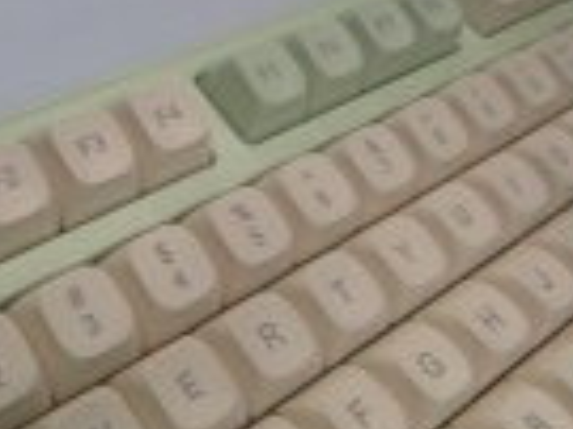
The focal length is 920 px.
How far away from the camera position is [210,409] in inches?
5.95

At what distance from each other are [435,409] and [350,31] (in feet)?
0.294

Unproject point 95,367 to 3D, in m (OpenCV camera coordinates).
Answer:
(-0.031, 0.025, 0.147)

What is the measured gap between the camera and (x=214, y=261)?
0.169m

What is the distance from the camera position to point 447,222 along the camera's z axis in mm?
196

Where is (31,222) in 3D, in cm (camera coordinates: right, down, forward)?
(-4.4, 0.2, 15.4)

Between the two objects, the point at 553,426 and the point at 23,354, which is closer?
the point at 23,354

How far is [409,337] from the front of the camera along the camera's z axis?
0.177 m

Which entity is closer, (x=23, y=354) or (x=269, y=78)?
(x=23, y=354)

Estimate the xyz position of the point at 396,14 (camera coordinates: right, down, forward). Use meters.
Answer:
(0.025, -0.047, 0.222)

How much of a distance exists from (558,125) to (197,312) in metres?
0.112

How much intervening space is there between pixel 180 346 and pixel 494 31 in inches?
5.42

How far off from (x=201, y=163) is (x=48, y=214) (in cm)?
3.8

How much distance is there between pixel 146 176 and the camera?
17.4 cm

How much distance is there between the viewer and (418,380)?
171 millimetres

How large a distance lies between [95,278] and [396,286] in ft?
0.199

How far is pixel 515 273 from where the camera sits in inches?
7.76

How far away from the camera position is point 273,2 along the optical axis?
0.275 meters

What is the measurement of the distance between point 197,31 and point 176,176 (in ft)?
0.283

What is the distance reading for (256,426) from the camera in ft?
0.516

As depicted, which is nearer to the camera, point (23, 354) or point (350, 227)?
point (23, 354)
